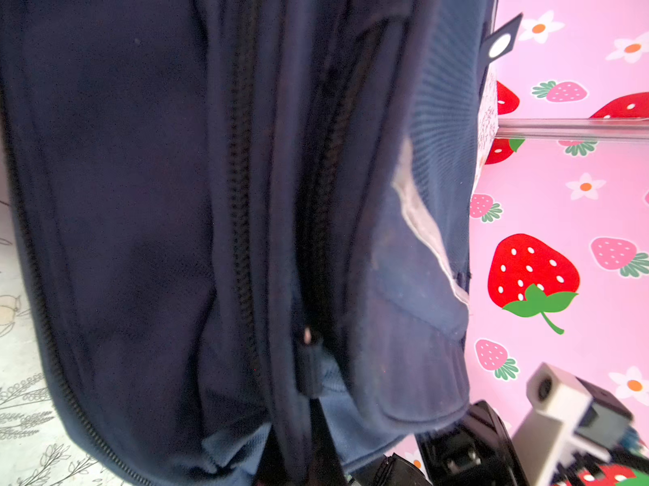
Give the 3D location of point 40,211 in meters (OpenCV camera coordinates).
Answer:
(-0.096, -0.010, 0.084)

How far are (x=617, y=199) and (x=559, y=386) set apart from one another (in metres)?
0.667

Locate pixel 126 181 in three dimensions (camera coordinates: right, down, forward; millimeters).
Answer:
(-67, -19, 87)

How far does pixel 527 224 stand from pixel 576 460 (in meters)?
0.642

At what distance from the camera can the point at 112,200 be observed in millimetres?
87

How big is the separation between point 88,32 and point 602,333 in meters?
0.863

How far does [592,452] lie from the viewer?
0.618 feet

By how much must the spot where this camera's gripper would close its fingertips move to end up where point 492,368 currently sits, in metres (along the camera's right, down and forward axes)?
(0.410, 0.230, 0.590)

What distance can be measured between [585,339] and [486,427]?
0.547 metres

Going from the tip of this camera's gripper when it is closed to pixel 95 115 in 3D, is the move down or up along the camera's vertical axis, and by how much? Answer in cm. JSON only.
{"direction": "up", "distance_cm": 9.3}

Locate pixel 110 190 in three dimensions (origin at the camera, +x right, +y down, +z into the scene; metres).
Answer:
(-0.073, -0.016, 0.086)

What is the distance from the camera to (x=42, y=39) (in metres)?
0.075

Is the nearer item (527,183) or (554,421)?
(554,421)

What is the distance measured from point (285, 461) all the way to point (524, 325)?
2.570 feet

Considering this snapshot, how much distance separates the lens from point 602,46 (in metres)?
0.534

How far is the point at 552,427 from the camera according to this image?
8.13 inches

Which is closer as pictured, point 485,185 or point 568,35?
point 568,35

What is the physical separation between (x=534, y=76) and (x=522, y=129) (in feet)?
0.512

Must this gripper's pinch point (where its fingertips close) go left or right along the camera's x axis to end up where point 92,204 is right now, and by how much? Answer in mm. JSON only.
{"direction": "left", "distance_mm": 70}

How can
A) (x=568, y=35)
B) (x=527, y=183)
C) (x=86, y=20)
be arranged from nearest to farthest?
1. (x=86, y=20)
2. (x=568, y=35)
3. (x=527, y=183)

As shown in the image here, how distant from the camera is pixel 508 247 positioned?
0.727 metres

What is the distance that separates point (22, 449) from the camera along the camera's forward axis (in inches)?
4.69

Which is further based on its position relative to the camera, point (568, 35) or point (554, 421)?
point (568, 35)

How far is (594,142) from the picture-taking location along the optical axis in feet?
2.286

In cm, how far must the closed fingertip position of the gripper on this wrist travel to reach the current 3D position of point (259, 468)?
3.1

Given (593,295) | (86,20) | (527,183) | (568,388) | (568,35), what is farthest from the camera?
(527,183)

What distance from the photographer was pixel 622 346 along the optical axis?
0.590 metres
